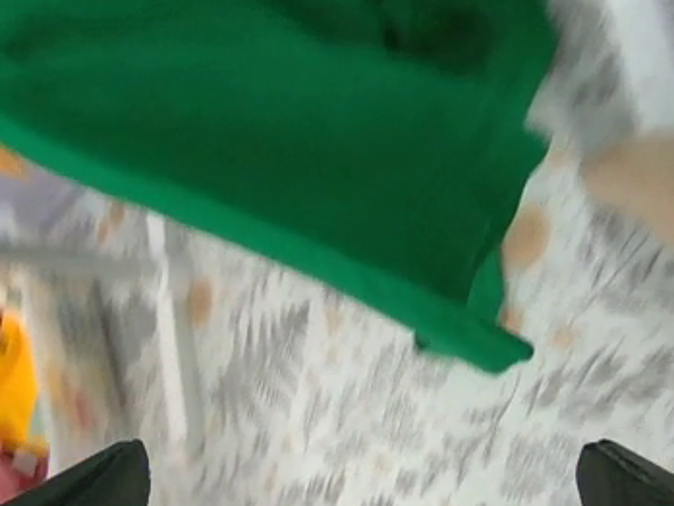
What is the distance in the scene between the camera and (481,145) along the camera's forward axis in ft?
1.017

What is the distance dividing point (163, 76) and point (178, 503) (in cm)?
58.9

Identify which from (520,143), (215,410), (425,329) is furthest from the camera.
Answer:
(215,410)

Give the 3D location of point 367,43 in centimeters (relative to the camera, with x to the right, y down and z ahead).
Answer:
(2.0, -13.3, 50.2)

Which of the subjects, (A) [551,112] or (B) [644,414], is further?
(A) [551,112]

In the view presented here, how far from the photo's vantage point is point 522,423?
17.74 inches

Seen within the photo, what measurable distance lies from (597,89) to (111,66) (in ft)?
1.063

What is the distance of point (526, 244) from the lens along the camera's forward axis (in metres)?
0.470

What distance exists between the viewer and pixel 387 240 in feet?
0.836

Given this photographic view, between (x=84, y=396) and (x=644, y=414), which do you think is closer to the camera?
(x=644, y=414)

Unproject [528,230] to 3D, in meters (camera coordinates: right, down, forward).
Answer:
(0.119, -0.013, 0.471)

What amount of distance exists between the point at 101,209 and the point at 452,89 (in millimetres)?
698

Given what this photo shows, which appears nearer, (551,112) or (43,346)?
(551,112)

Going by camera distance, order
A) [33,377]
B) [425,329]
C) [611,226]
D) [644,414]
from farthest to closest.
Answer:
[33,377] > [611,226] > [644,414] > [425,329]

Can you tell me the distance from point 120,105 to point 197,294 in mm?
546

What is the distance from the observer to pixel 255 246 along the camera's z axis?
0.221 meters

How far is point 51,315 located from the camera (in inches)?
31.76

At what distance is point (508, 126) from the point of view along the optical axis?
32.2 centimetres

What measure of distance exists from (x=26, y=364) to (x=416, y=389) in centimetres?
46.5

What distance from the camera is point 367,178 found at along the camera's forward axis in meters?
0.265

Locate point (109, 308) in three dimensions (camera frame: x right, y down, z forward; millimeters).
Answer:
(-262, 65, 879)

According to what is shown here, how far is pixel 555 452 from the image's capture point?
0.431 m

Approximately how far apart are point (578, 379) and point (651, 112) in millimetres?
151
